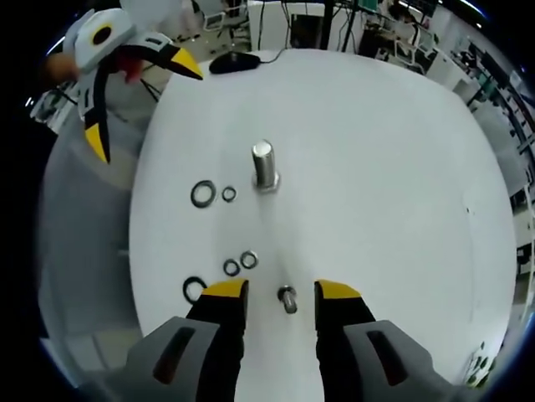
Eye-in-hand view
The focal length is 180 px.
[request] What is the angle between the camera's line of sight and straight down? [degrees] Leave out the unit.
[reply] 20
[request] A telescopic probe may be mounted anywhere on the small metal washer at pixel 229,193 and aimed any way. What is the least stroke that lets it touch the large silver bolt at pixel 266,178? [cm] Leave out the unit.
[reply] 2.3
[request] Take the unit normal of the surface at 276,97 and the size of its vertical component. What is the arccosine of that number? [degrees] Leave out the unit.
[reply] 0
